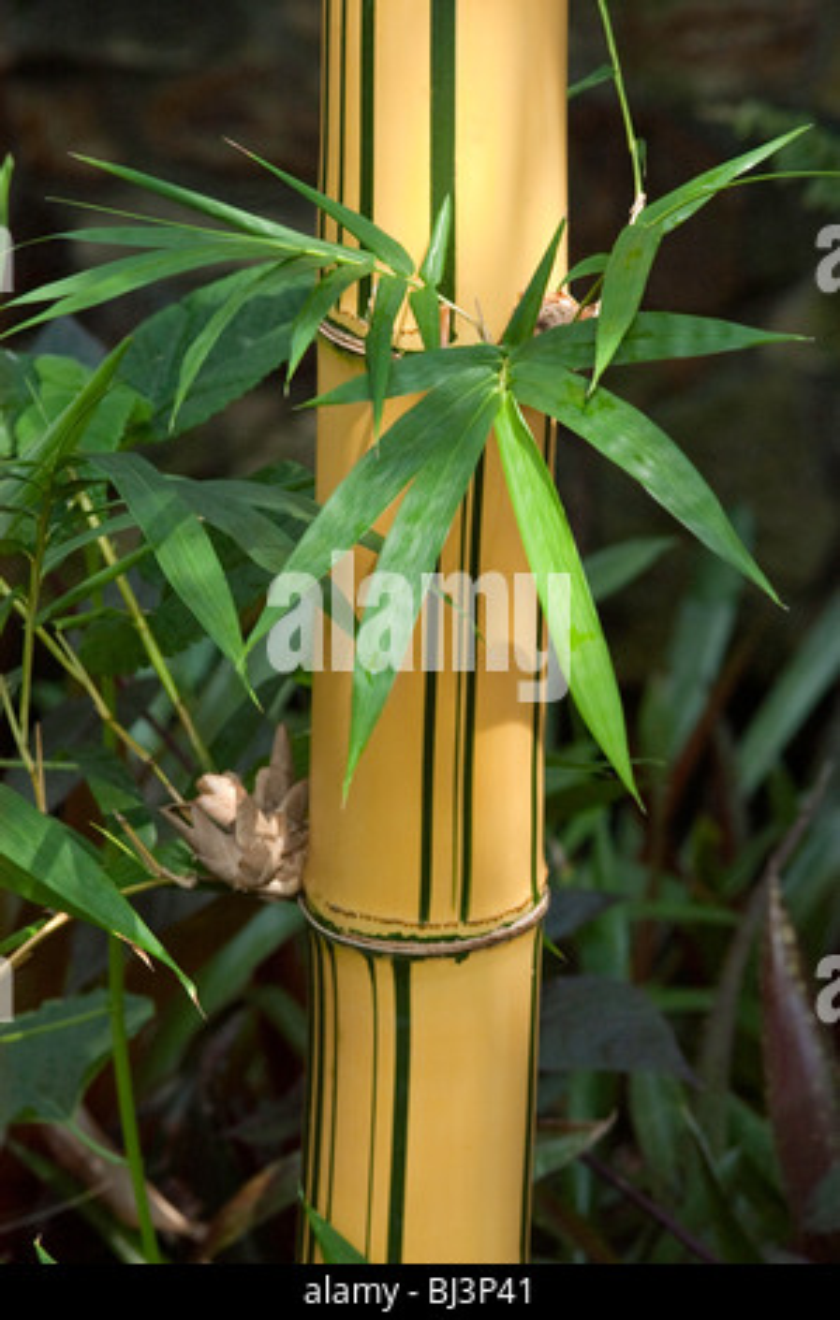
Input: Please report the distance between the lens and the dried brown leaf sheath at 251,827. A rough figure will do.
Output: 109 centimeters
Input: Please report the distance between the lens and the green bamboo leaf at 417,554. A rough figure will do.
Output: 93 centimeters
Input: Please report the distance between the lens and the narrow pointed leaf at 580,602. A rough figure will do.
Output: 94 centimeters
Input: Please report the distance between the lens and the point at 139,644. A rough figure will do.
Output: 118 centimeters
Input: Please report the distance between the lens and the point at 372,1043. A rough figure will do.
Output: 109 centimeters
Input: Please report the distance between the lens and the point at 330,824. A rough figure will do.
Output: 108 centimeters
